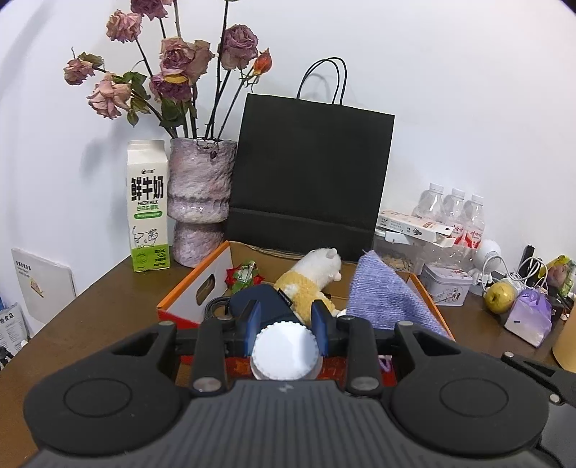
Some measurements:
In terms of distance from the camera, by what margin does the small tin located at (446,284) exceed pixel (168,72), in cm?
Answer: That's about 15.9 cm.
Is it the apple located at (500,293) or the red cardboard box located at (196,298) that's closer to the camera?
Answer: The red cardboard box, by the look of it.
Of the plush toy located at (309,277) and pixel (208,381), which has the smaller depth?
Answer: Going with pixel (208,381).
Pixel (345,175) — depth, in cm?
Answer: It's roughly 42.2 cm from the lens.
